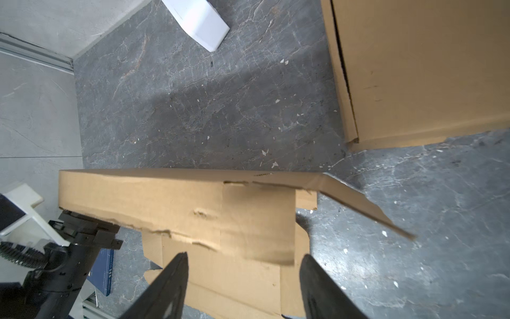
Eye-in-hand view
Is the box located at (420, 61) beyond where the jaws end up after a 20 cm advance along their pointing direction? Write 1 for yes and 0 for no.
0
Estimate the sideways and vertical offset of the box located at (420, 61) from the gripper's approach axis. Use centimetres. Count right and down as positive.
15.9, -8.9
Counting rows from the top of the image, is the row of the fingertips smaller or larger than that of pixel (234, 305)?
smaller
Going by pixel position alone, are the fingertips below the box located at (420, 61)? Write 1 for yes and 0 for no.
1
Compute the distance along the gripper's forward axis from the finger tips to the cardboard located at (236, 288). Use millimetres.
107
